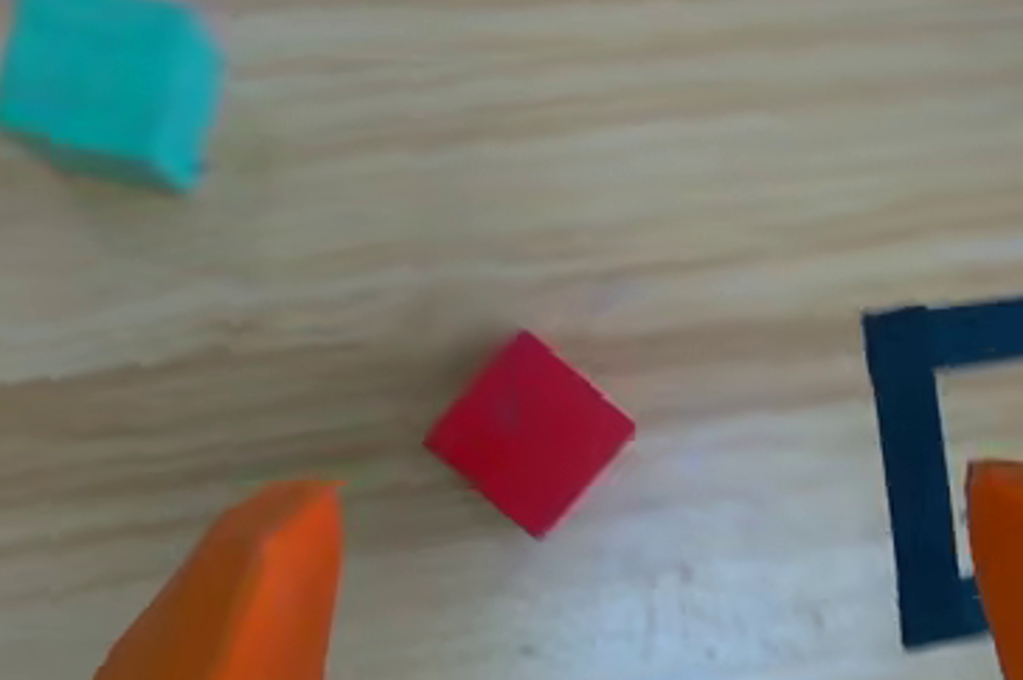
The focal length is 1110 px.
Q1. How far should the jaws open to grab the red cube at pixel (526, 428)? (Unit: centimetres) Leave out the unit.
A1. 4.0

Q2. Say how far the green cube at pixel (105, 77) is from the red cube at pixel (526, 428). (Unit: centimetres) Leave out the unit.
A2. 13.6

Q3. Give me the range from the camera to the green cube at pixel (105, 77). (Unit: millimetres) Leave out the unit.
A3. 272

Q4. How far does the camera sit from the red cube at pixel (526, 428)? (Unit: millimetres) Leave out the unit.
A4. 284

